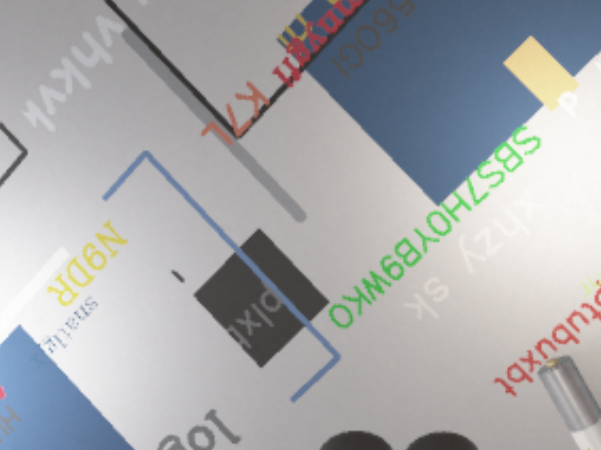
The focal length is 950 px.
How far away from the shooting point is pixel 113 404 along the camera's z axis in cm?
31.2

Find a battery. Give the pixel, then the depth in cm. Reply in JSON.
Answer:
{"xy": [591, 431], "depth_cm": 26.0}

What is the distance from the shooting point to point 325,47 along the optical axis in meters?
0.276

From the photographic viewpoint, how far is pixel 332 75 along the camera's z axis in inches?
10.91

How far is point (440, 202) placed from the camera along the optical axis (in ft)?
0.897

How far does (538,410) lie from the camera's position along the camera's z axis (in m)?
0.274
